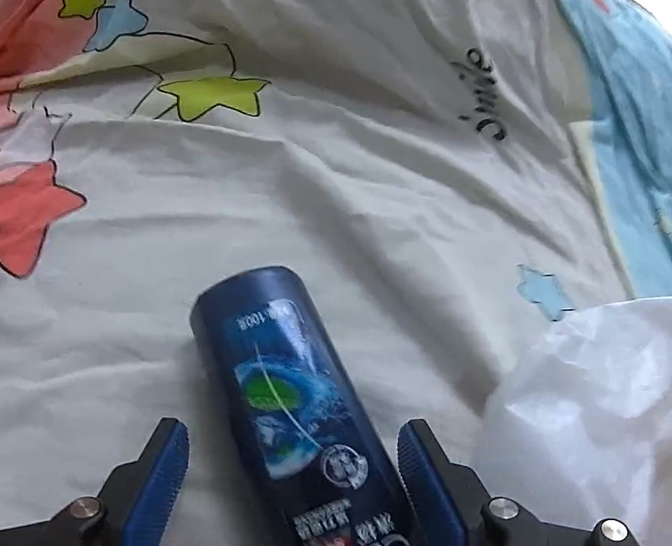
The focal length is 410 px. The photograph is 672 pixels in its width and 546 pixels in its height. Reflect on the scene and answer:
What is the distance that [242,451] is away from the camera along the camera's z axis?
0.338 feet

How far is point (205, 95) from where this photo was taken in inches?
8.52

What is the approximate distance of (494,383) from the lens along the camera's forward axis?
0.14 metres

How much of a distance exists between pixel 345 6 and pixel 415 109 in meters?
0.08

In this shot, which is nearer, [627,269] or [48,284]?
[48,284]

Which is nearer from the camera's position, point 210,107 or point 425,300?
point 425,300

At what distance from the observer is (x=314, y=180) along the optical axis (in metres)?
0.18

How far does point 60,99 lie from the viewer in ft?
0.70

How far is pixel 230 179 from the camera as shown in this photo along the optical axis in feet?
0.60

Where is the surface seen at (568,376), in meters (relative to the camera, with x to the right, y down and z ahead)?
(0.061, 0.024, 0.091)

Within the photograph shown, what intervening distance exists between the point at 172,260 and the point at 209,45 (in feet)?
0.54

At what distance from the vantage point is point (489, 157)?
0.23 meters

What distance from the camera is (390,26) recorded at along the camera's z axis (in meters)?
0.21

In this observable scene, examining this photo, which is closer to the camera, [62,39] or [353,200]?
[353,200]

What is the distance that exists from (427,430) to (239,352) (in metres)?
0.06

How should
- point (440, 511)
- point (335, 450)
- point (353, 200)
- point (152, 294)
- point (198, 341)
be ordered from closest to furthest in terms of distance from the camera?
point (440, 511) → point (335, 450) → point (198, 341) → point (152, 294) → point (353, 200)

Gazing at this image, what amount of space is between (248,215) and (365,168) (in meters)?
0.06

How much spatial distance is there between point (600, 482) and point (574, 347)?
0.123 feet

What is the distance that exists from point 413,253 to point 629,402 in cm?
9.8

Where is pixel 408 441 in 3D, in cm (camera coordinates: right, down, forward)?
(2.1, 4.5, 10.3)

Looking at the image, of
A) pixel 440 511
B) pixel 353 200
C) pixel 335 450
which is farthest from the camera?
pixel 353 200

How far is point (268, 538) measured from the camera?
95mm

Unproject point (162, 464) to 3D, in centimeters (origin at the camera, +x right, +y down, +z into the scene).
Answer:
(-4.2, 4.6, 8.4)
